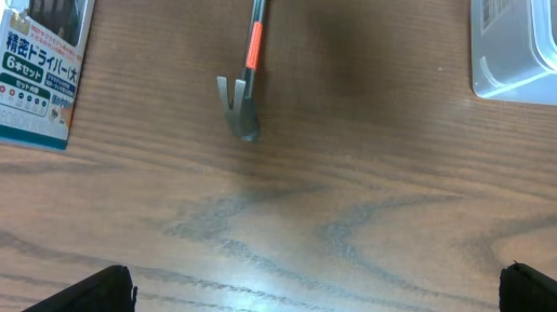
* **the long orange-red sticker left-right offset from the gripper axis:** 5 centimetres left
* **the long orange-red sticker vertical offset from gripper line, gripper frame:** 4 centimetres up
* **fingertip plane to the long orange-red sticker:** 18 centimetres
